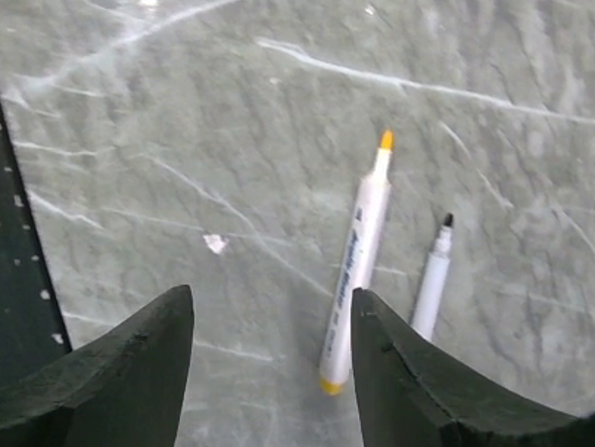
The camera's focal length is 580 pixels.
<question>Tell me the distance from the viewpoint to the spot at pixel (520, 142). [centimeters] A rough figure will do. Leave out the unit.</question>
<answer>23</answer>
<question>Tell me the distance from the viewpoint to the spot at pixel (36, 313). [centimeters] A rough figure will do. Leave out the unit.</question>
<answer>25</answer>
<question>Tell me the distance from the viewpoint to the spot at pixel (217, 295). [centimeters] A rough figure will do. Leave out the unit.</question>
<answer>25</answer>
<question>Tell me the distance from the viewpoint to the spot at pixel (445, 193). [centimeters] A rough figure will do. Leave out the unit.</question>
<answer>23</answer>
